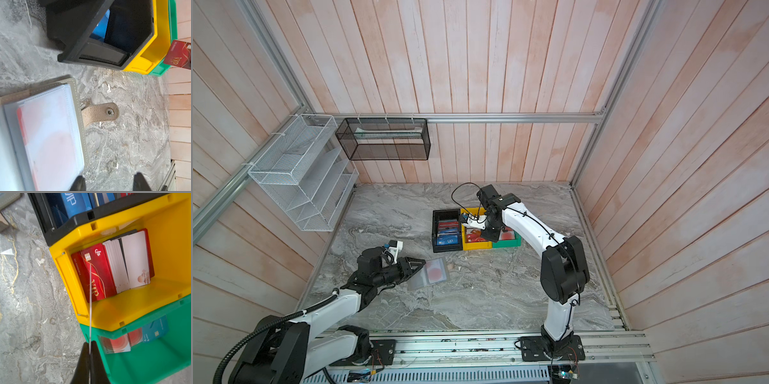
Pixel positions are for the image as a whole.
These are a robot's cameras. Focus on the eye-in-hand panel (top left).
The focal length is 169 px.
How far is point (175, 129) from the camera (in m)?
0.781
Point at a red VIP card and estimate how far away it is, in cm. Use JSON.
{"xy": [187, 54], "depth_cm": 29.7}
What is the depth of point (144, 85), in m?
0.435
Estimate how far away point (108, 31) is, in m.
0.254
